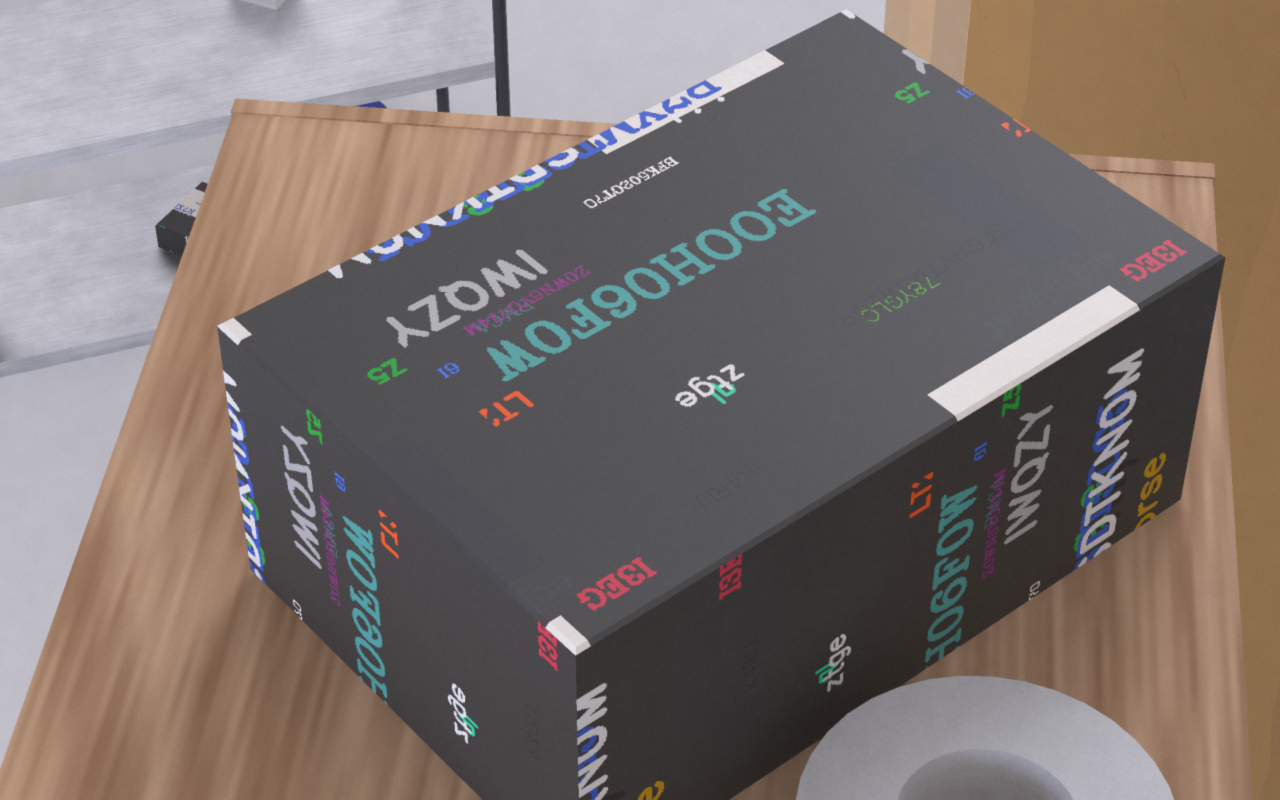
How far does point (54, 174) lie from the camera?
99.61 inches

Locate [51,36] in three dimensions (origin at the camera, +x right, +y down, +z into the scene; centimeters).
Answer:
(-48.4, -29.9, 231.4)

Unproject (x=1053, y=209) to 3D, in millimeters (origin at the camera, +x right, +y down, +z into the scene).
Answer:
(78, -36, 533)

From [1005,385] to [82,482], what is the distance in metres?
1.818

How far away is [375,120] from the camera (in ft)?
2.165

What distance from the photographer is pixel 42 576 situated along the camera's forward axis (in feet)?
7.104

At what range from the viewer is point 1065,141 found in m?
1.284

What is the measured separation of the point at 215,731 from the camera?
52.4cm

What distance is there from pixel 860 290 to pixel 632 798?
0.336ft

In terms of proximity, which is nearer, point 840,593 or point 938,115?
point 840,593

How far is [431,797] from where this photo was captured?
51.2 centimetres

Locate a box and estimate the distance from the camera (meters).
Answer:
(717,421), 0.490 meters

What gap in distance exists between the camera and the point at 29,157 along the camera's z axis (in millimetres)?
2198

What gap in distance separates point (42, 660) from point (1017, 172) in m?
0.209

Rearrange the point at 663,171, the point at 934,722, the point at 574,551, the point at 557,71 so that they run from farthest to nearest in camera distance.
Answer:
1. the point at 557,71
2. the point at 663,171
3. the point at 934,722
4. the point at 574,551

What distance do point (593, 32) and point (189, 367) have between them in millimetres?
2121

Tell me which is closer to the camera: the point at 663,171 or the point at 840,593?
the point at 840,593

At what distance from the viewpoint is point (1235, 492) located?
1.430 m
